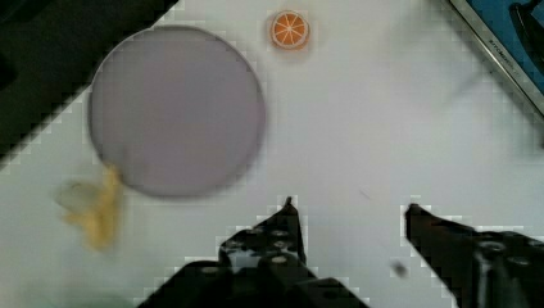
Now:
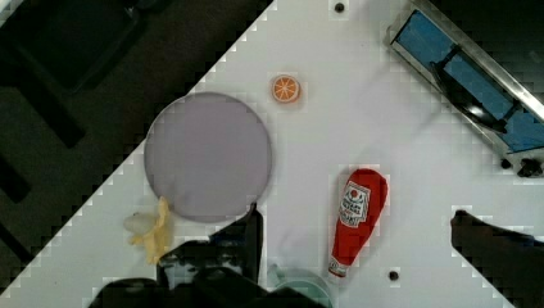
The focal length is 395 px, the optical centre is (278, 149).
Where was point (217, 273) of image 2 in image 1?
on the gripper
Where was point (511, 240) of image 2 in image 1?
on the gripper
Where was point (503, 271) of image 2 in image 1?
on the gripper
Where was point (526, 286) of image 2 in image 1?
on the gripper
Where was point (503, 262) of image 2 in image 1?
on the gripper
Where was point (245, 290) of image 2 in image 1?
on the gripper
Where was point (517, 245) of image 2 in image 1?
on the gripper
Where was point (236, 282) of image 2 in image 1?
on the gripper
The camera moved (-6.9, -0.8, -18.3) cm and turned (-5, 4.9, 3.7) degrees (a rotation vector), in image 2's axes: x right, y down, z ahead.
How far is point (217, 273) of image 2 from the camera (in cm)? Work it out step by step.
Match in image 1: it moves with the camera, so can't triangulate
Depth by eye ≈ 10.0 cm
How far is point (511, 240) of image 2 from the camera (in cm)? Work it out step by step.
Match in image 1: it moves with the camera, so can't triangulate
Depth by eye ≈ 13.3 cm
